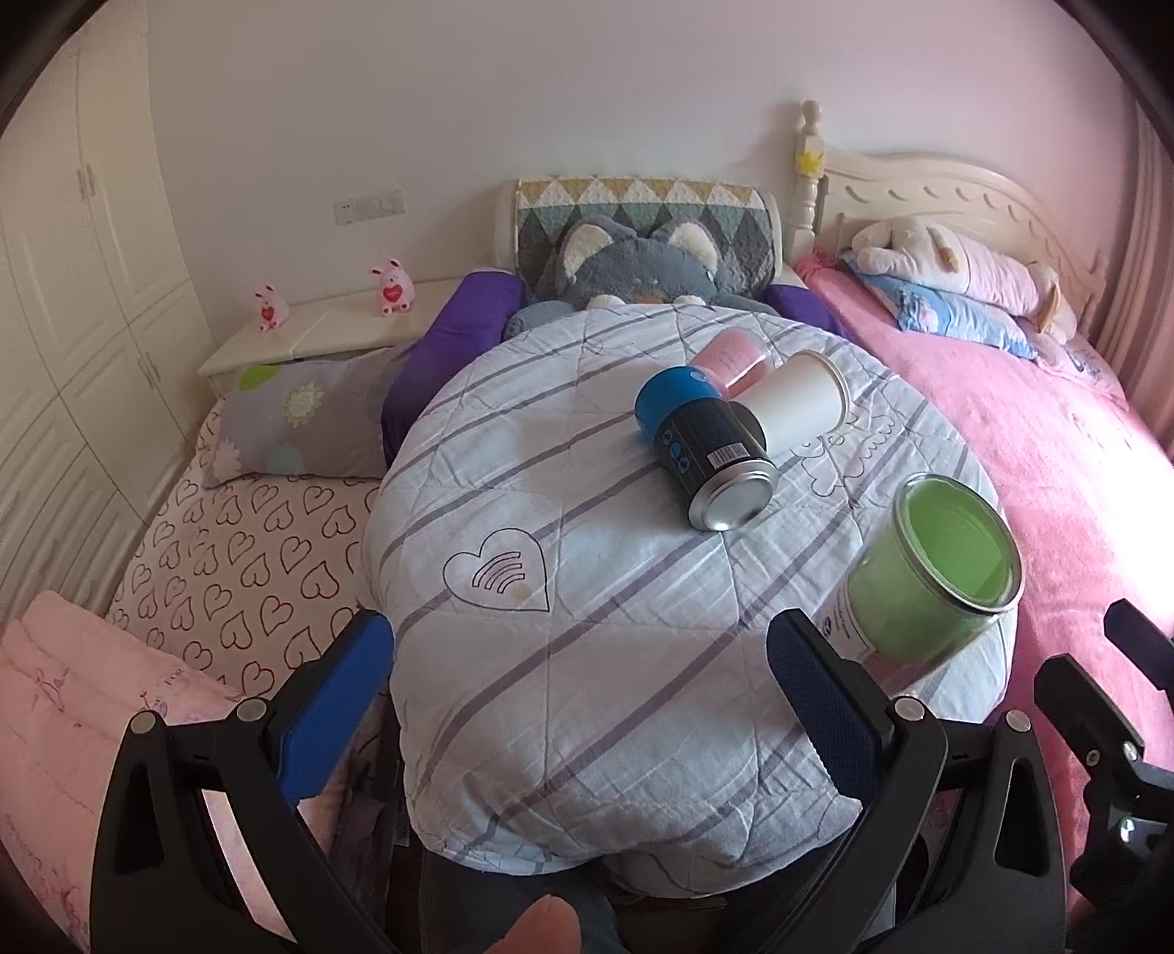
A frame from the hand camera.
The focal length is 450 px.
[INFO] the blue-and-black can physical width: 6 centimeters
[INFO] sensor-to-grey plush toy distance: 94 centimeters
